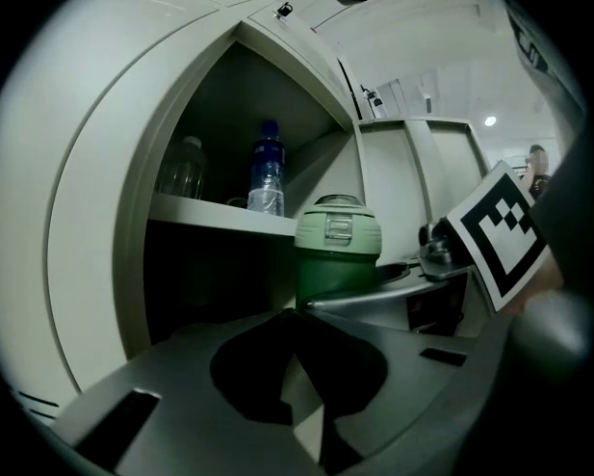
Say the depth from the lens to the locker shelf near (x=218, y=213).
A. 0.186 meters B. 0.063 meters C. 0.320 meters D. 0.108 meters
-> D
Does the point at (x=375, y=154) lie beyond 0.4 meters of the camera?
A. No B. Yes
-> A
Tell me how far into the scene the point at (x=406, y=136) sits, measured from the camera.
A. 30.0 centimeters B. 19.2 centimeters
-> B
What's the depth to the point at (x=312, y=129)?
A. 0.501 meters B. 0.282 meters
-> B
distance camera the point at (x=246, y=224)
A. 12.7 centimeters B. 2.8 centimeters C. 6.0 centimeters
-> A
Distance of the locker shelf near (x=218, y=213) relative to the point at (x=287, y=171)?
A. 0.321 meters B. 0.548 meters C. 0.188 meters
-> A
